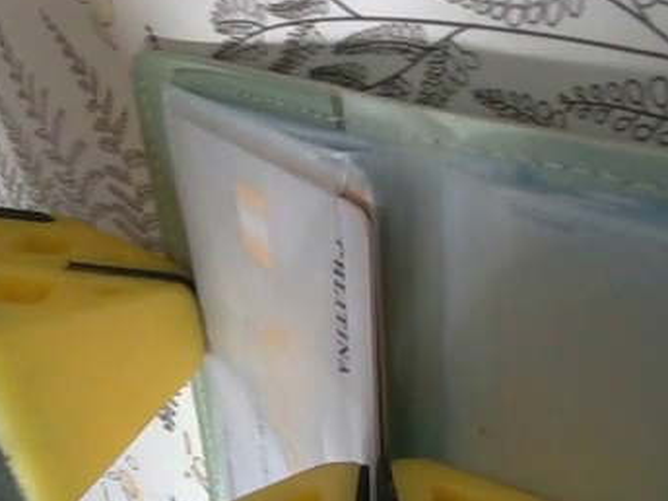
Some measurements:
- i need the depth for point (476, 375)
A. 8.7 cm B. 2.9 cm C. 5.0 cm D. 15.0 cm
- A
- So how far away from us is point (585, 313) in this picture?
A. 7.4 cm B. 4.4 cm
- A
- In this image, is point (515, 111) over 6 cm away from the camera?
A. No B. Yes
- B
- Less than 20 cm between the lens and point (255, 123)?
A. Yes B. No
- A
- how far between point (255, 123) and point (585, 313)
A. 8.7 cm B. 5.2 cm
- B
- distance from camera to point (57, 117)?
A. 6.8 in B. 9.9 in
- A
